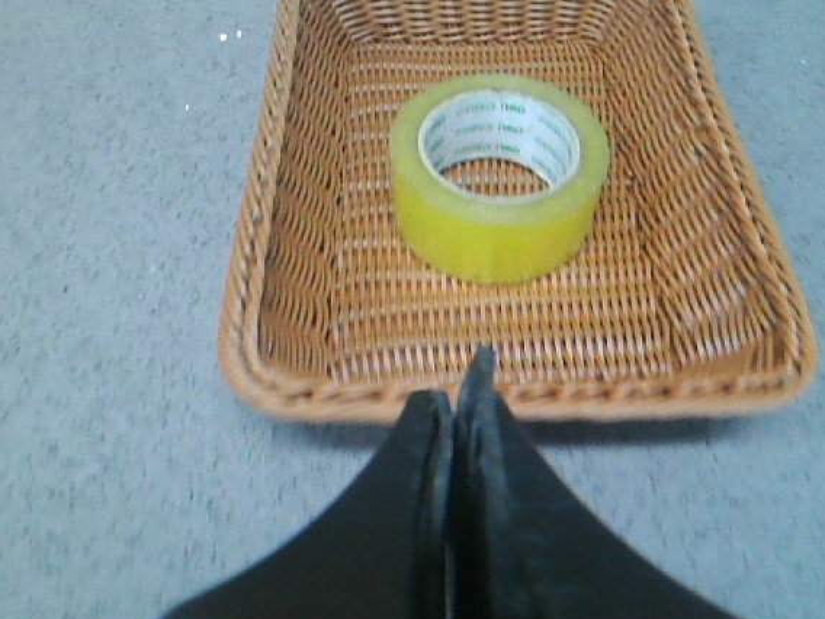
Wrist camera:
[request] Is the tape more than 20 centimetres in width? Answer yes or no.
[reply] No
[request] How far apart are the tape located at (480, 237) and the yellow basket located at (676, 314) in real space, point to point?
[reply] 10.8 centimetres
[request] The tape is how far from the camera?
[reply] 33.7 centimetres
